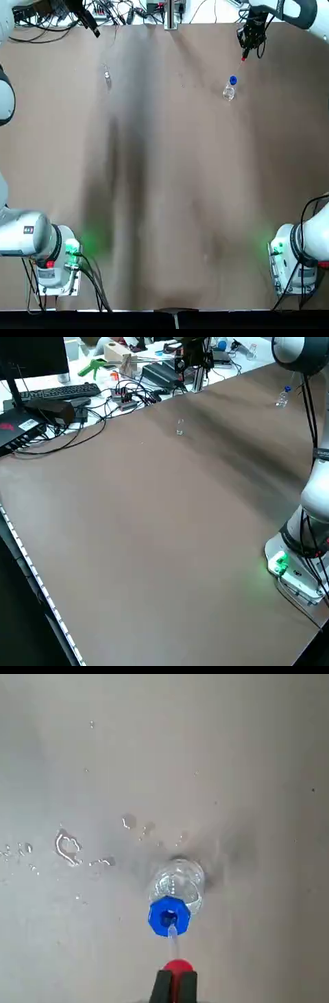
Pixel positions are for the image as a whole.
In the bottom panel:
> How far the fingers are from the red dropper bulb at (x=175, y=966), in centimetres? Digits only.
0.9
